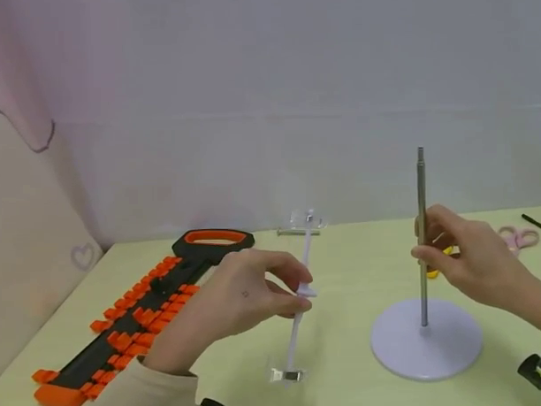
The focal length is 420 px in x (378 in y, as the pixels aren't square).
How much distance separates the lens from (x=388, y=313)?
0.491 metres

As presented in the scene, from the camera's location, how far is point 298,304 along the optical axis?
1.315 ft

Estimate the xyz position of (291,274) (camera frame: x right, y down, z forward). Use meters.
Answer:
(0.020, 0.078, 0.418)

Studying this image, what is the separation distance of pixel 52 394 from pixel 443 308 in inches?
17.18

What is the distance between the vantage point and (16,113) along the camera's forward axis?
2.267 feet

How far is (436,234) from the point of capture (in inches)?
15.16

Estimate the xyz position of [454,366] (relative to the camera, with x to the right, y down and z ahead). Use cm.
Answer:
(19.0, 19.1, 40.7)

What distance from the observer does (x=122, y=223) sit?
0.763m

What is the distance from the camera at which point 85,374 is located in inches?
20.35

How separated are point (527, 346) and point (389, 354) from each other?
0.495ft

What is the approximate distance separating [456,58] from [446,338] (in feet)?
1.344

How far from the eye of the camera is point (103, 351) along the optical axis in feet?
1.799

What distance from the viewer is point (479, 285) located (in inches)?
12.74

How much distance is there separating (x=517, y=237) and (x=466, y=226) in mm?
301

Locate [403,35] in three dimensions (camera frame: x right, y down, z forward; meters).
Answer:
(0.173, -0.246, 0.544)

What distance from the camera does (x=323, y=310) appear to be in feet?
1.759

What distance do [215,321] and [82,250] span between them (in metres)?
0.463

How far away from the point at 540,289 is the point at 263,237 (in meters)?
0.473
